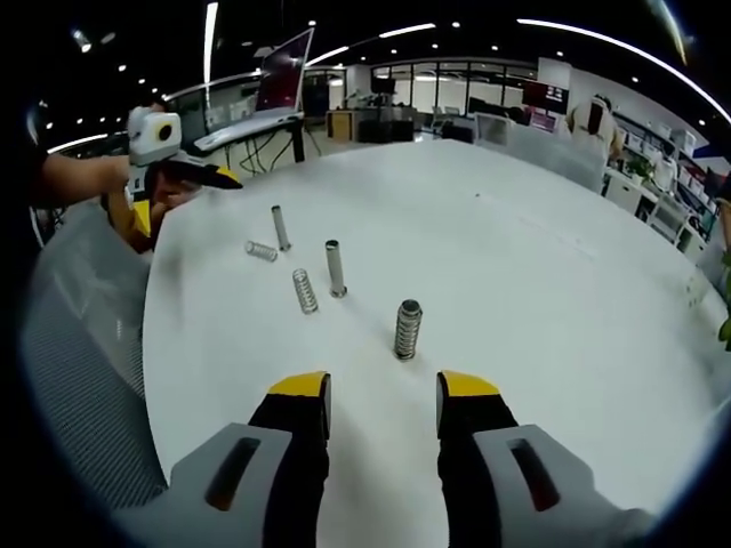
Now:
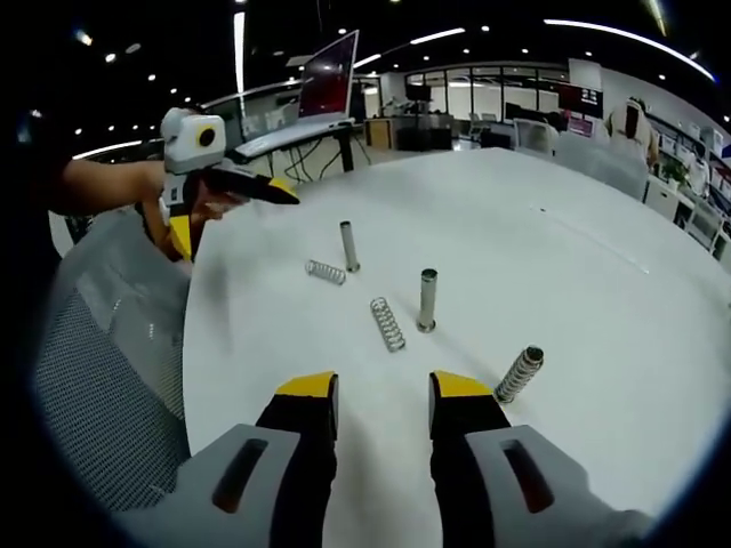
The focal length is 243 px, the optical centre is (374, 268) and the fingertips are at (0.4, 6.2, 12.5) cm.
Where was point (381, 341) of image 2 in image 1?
[299, 306]
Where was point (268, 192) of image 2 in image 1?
[217, 179]
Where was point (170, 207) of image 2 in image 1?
[134, 194]
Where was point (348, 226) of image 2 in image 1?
[279, 210]
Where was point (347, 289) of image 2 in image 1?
[278, 265]
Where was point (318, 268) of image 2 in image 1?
[256, 249]
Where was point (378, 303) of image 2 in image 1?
[298, 273]
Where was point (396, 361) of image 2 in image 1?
[311, 322]
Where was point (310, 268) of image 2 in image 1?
[248, 249]
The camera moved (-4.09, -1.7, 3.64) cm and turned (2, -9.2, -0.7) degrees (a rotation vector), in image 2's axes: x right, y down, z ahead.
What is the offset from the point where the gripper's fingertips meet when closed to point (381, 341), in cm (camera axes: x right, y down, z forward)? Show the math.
Match in image 1: (299, 306)
Lens distortion: too large to triangulate
Estimated depth ~ 19.6 cm
Right of the camera ~ 0.6 cm
Down from the camera ~ 6.1 cm
From the fingertips = (right, down, depth) - fingertips = (0.6, 6.1, 19.6) - (0.4, 6.2, 12.5) = (0.2, -0.1, 7.1) cm
Between the fingers? no
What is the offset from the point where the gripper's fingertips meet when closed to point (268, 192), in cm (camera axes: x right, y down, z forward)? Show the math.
Match in image 1: (217, 179)
Lens distortion: too large to triangulate
Estimated depth ~ 27.3 cm
Right of the camera ~ -13.3 cm
Down from the camera ~ -9.6 cm
From the fingertips = (right, down, depth) - fingertips = (-13.3, -9.6, 27.3) - (0.4, 6.2, 12.5) = (-13.7, -15.8, 14.8) cm
Between the fingers? no
